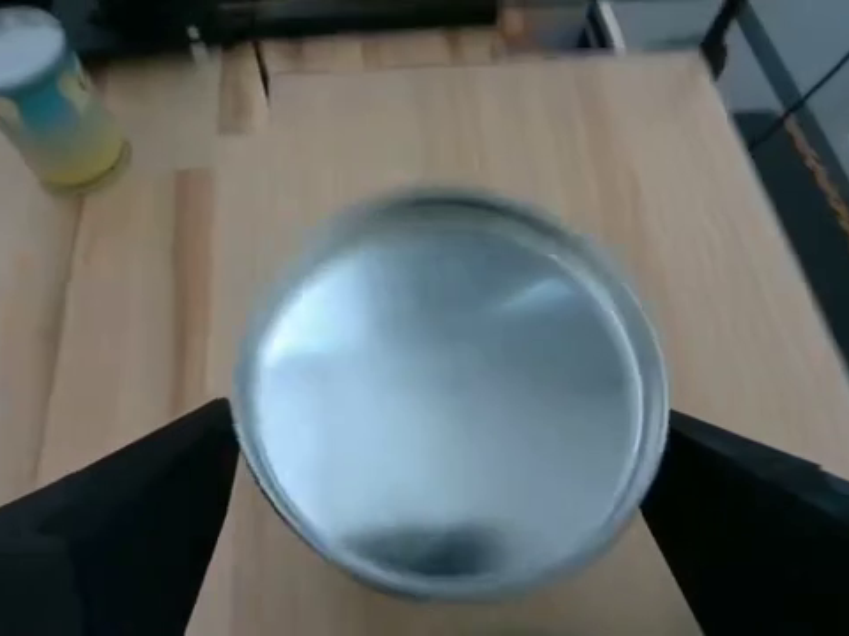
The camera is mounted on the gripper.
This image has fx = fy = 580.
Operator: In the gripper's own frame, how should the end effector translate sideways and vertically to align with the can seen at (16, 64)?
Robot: left 8.8 inches, then up 3.1 inches
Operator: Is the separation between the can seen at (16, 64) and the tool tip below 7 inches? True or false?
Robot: false
